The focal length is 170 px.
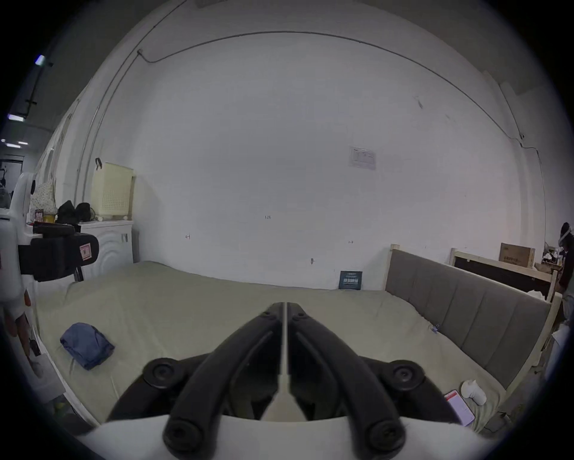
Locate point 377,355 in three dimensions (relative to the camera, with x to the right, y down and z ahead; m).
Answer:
(0.317, 0.437, 0.432)

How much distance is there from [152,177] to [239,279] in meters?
1.22

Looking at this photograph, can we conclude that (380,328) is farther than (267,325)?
Yes

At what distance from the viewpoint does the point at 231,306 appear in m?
0.76

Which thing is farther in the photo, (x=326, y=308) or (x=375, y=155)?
(x=375, y=155)

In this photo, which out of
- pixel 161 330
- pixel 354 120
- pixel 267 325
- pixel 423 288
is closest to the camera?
pixel 267 325

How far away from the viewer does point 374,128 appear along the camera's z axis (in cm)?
108.9

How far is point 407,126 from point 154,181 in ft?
7.59

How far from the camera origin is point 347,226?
1152mm

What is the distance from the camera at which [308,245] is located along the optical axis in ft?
3.83

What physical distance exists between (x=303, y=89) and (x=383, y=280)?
1.66 metres

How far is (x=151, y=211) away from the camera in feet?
3.94

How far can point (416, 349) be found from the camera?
0.40 meters

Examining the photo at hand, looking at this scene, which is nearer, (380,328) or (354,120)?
(380,328)

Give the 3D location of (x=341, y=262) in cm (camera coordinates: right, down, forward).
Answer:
(39.1, 23.0, 116.7)

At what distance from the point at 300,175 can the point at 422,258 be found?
3.087 feet

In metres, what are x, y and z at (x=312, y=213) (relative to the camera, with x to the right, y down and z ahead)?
(0.173, -0.117, 1.156)

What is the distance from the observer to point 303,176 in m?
1.14

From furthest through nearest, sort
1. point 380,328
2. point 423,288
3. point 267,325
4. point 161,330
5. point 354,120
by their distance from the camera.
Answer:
point 354,120
point 423,288
point 380,328
point 161,330
point 267,325

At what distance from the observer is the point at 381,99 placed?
3.463 ft

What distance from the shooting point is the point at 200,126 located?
1144 millimetres

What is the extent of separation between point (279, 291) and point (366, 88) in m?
1.81

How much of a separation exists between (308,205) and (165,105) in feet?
5.93
